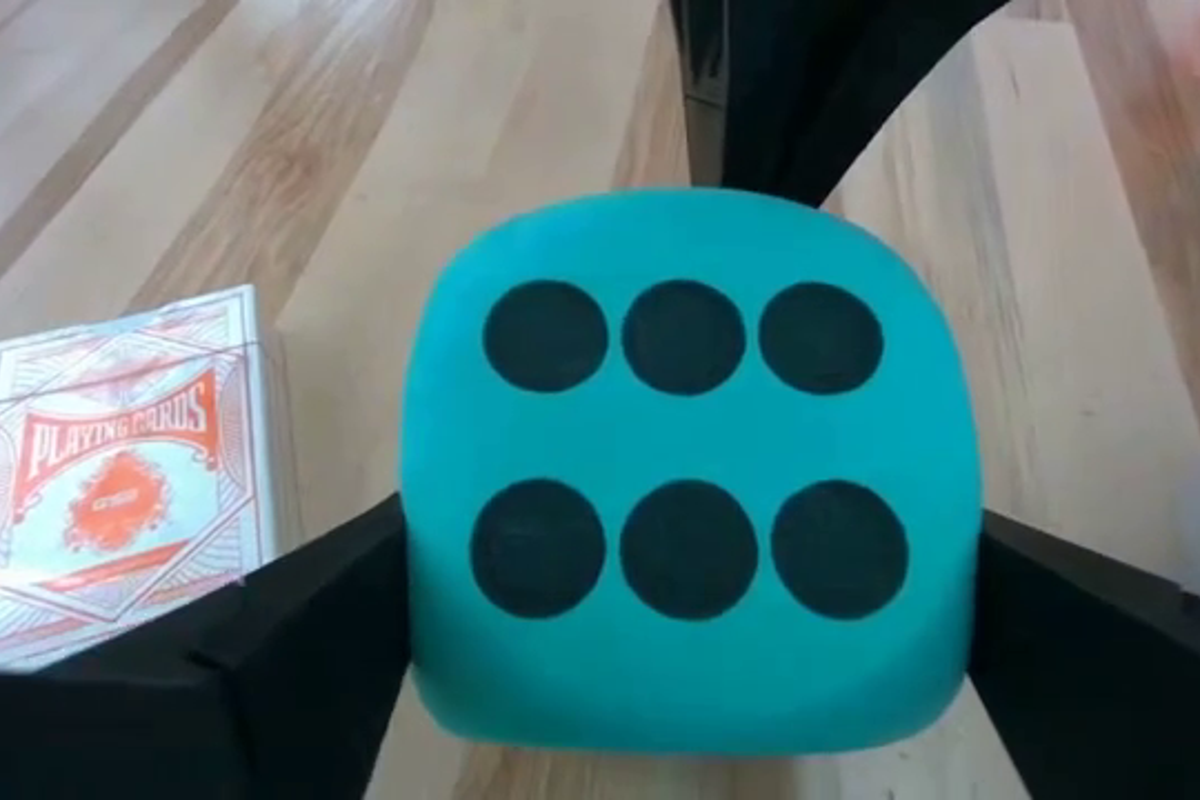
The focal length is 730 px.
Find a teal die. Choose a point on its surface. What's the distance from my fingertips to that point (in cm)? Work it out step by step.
Where the fingertips would meet: at (687, 526), depth ≈ 10.9 cm
Teal die: at (692, 476), depth ≈ 9.2 cm
Ahead = object depth − fingertip depth = 9.2 − 10.9 = -1.7 cm
Right of the fingertips ≈ -0.1 cm
Down from the fingertips ≈ -0.9 cm
Total distance = √(ahead² + right² + down²) = √((-1.7)² + (-0.1)² + (-0.9)²) = 1.9 cm
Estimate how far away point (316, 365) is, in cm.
20.6
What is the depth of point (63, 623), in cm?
14.8
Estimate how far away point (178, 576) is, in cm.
15.3
